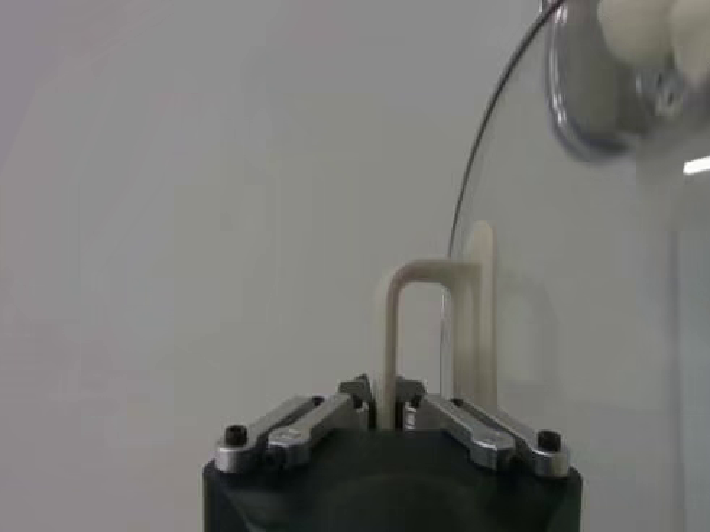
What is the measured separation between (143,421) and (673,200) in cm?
55.5

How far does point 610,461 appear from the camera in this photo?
50.6 cm

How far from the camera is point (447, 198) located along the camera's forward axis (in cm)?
55.2

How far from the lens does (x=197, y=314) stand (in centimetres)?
55.9

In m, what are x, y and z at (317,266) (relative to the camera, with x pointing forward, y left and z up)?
(0.554, 0.044, -0.001)

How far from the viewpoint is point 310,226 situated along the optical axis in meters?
0.56

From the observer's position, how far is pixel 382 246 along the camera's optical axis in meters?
0.55

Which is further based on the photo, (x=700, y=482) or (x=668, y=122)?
(x=700, y=482)

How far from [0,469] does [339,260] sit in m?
0.47

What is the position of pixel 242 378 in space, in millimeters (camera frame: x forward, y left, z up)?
(546, 129, -128)

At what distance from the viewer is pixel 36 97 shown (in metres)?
0.61

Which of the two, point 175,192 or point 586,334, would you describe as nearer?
point 586,334

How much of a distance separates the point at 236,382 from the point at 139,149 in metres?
0.31

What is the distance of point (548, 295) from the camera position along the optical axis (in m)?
0.53

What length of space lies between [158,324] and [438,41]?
1.555 feet

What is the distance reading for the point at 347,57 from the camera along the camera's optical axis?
1.890 feet

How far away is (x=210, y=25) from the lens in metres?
0.60

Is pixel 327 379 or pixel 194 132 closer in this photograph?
pixel 327 379

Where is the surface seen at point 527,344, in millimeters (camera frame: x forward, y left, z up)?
(527, -192, -88)

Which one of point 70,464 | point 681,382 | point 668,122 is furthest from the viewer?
point 70,464

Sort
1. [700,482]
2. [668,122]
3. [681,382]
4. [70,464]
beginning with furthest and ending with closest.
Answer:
[70,464]
[681,382]
[700,482]
[668,122]

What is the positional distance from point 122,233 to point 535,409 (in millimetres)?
525

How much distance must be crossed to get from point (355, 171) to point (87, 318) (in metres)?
0.37
